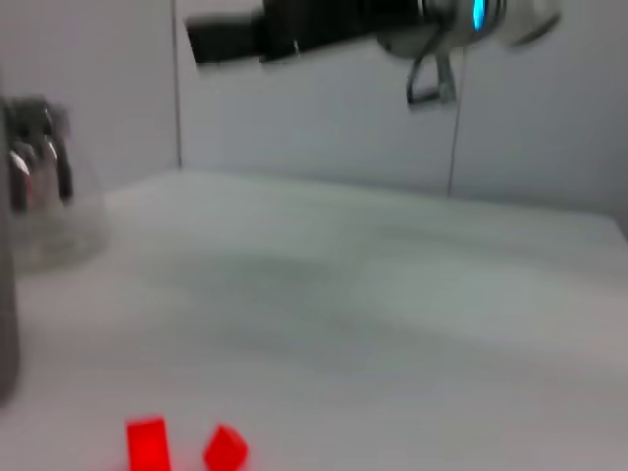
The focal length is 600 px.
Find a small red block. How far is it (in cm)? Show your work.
Location: (147, 439)
Edge pixels: (129, 447), (167, 444)
Apparent size = sqrt((167 - 129)^2 + (447 - 444)^2) = 38 px
True size ≈ 1.5 cm
Distance = focal length * true size / apparent size = 600 * 1.5 / 38 = 23.7 cm
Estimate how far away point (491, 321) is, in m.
0.423
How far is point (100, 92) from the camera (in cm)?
70.6
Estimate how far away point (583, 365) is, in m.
0.368
